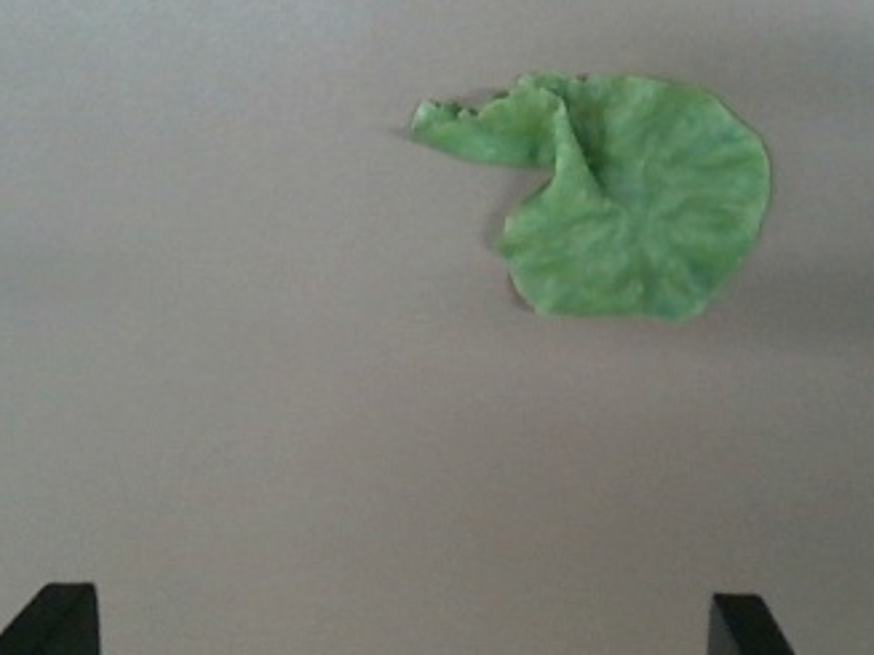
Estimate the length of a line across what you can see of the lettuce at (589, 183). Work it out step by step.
Real size ≈ 10.3 cm
Edges: (585, 317), (593, 76)
Size in the image = √((593 − 585)² + (317 − 76)²) = 241 px
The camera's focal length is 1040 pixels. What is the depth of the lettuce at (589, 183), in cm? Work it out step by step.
Depth = focal length × real size ÷ size in the image = 1040 × 10.3 ÷ 241 = 44.4 cm
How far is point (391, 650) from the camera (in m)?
0.491
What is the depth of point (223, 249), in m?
0.448
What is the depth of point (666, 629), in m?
0.485
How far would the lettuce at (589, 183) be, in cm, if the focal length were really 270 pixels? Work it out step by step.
Depth = focal length × real size ÷ size in the image = 270 × 10.3 ÷ 241 = 11.5 cm
